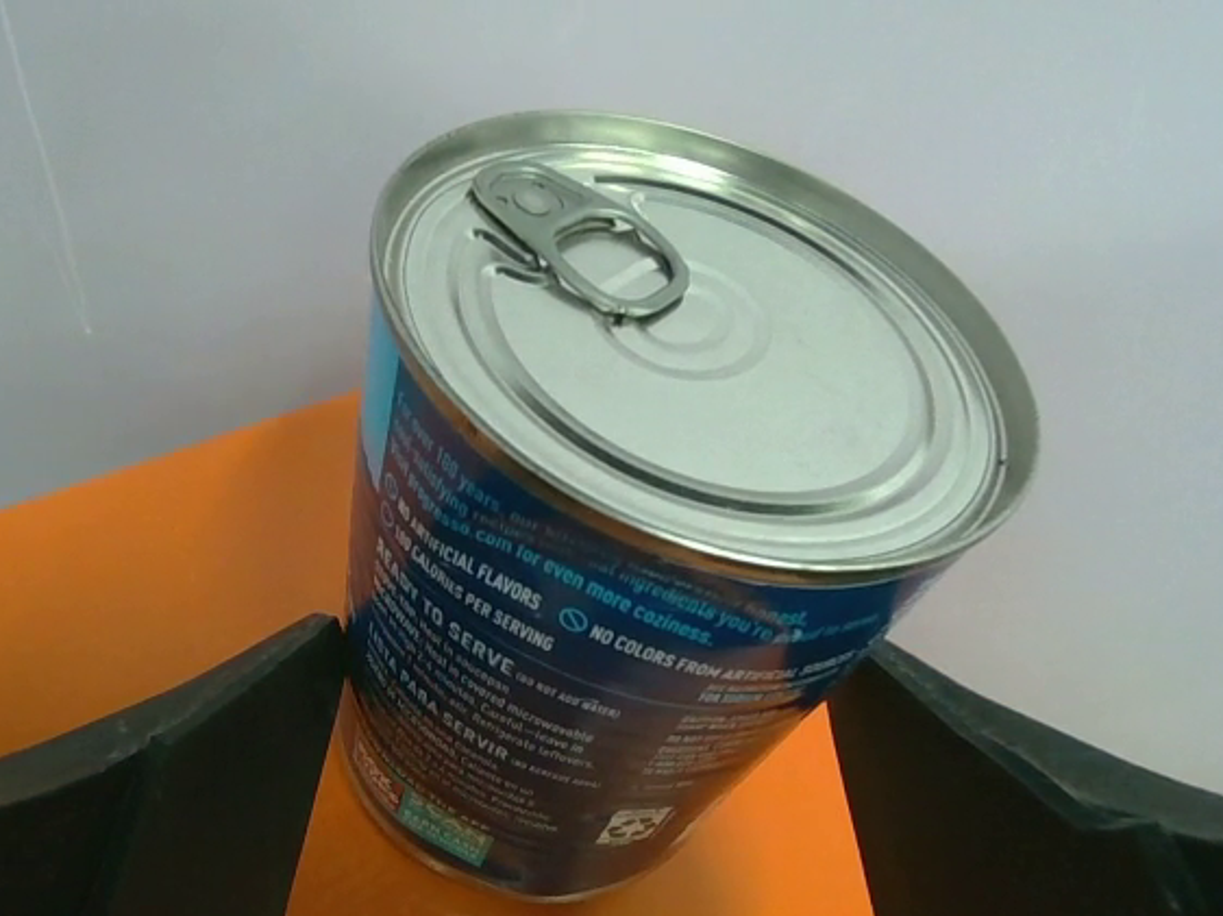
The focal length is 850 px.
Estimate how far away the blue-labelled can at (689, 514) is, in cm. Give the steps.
Real span ≈ 7.3 cm
Edge pixels: (356, 491), (981, 536)
Span in pixels = √((981 - 356)² + (536 - 491)²) = 627 px
Depth = focal length × real span / span in pixels = 850 × 7.3 / 627 = 9.9 cm
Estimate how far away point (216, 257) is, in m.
0.306
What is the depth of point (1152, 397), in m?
0.285
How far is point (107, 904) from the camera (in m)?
0.079
